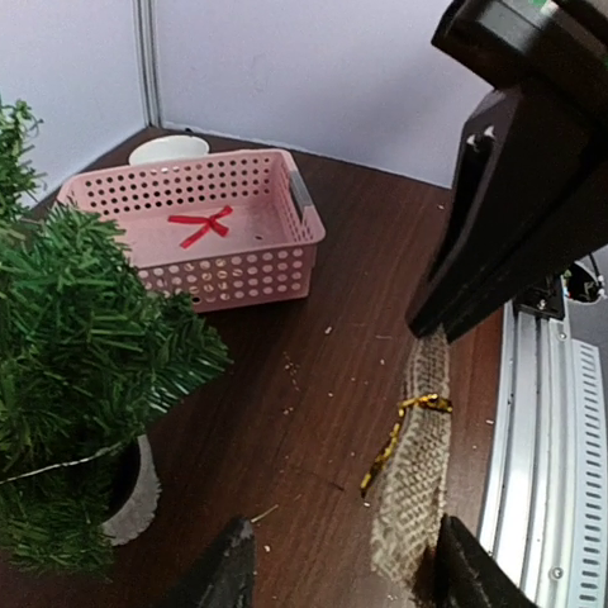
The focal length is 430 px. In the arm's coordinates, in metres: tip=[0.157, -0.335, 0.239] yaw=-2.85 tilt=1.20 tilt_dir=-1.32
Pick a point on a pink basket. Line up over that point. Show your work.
Pink basket: pixel (261, 260)
Going straight down, the gripper lands: below the picture
Gap right in the picture ≈ -0.066 m
Gap up in the picture ≈ 0.288 m
Picture right, in the arm's axes = (cos(yaw), sin(yaw)) = (cos(-2.85), sin(-2.85)) = (-0.958, -0.287)
Picture up, in the arm's axes = (-sin(yaw), cos(yaw)) = (0.287, -0.958)
Move = gap right × picture right + gap up × picture up = -0.066 × (-0.958, -0.287) + 0.288 × (0.287, -0.958) = (0.146, -0.257) m
Goal = tip + move = (0.157, -0.335) + (0.146, -0.257) = (0.303, -0.592) m
Length of the move = √(0.146² + (-0.257)²) = 0.296 m
Lined up before moving (within 0.02 m)? 0.296 ≥ 0.02, so no
